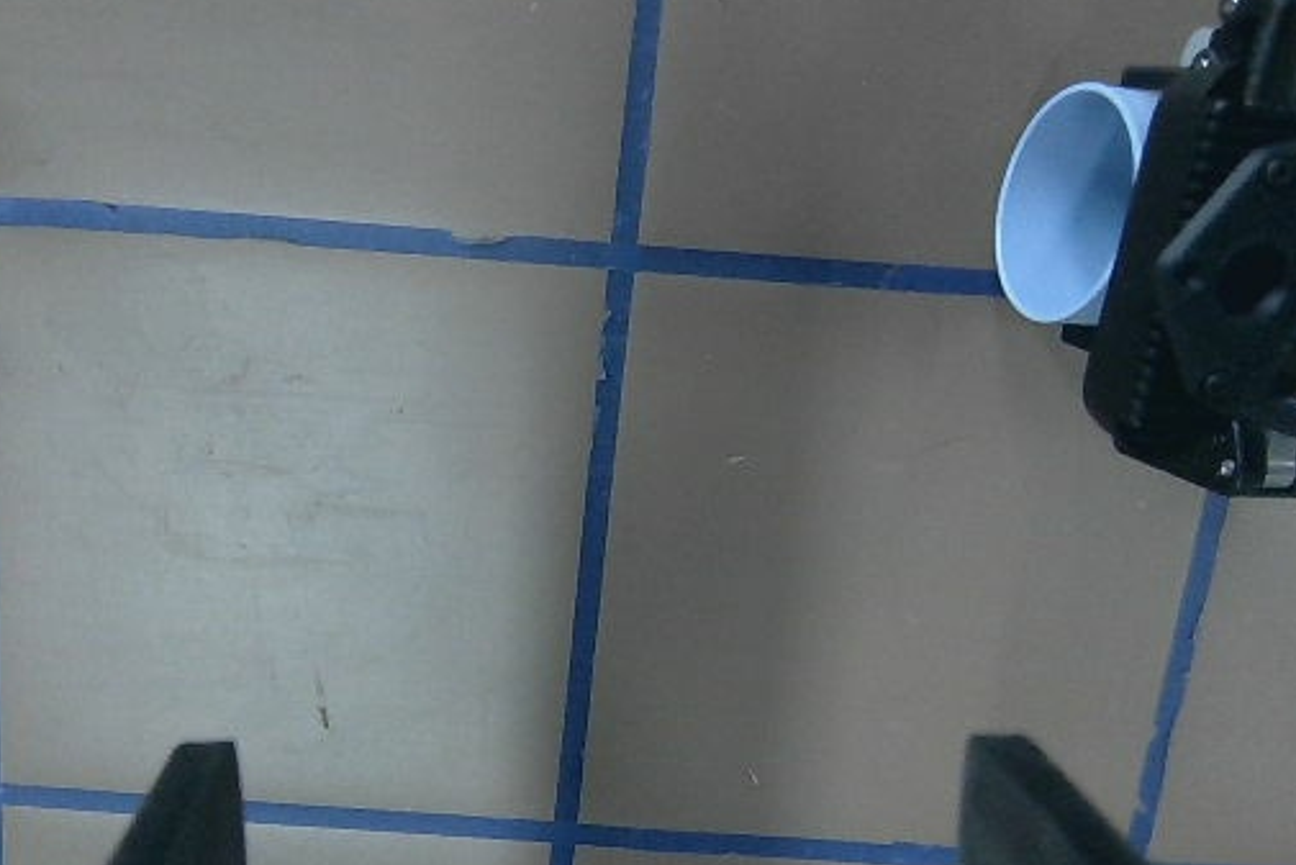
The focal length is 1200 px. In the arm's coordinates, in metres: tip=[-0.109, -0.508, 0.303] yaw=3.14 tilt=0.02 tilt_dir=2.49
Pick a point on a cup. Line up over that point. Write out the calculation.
Cup: pixel (1071, 173)
Spot straight below the gripper: (550, 398)
Error right in the image ≈ 0.184 m
Error up in the image ≈ 0.080 m
Image right, in the arm's axes = (cos(yaw), sin(yaw)) = (cos(3.14), sin(3.14)) = (-1.000, 0.002)
Image up, in the arm's axes = (-sin(yaw), cos(yaw)) = (-0.002, -1.000)
Move = error right × image right + error up × image up = 0.184 × (-1.000, 0.002) + 0.080 × (-0.002, -1.000) = (-0.184, -0.080) m
Goal = tip + move = (-0.109, -0.508) + (-0.184, -0.080) = (-0.293, -0.588) m
Distance to move = √((-0.184)² + (-0.080)²) = 0.201 m
Lined up before moving (within 0.02 m)? 0.201 ≥ 0.02, so no
